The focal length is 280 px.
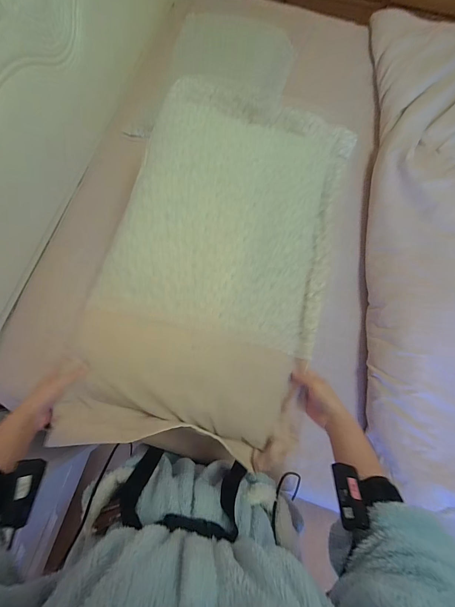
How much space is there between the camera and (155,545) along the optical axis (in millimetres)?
280

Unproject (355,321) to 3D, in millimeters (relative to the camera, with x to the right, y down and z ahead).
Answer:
(379, 50, 859)

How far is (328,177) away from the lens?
67.4 cm

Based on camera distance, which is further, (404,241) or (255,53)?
(255,53)

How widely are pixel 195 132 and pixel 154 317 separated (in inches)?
15.89

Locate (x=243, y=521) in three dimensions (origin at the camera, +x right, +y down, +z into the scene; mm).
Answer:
(22, 324, 435)

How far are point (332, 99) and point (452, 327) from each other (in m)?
0.851

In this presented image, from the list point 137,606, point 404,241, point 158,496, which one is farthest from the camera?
point 404,241

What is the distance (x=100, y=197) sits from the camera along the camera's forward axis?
3.171 ft

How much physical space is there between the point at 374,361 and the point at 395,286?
0.699 ft

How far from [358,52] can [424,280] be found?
0.923 meters

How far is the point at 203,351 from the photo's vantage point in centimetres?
52.7

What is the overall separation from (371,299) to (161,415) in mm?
661

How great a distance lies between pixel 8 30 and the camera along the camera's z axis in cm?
51.5

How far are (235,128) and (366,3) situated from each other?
1655 millimetres

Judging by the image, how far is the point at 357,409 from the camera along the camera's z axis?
79.5 cm

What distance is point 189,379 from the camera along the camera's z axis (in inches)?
20.63

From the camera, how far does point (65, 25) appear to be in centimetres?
63.1

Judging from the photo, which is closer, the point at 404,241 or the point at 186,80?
the point at 186,80

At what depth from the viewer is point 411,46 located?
3.329ft

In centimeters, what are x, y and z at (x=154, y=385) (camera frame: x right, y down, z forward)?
(-13.8, 15.1, 51.5)

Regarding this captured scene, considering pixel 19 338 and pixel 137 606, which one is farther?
pixel 19 338

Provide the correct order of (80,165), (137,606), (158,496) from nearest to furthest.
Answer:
(137,606) < (158,496) < (80,165)
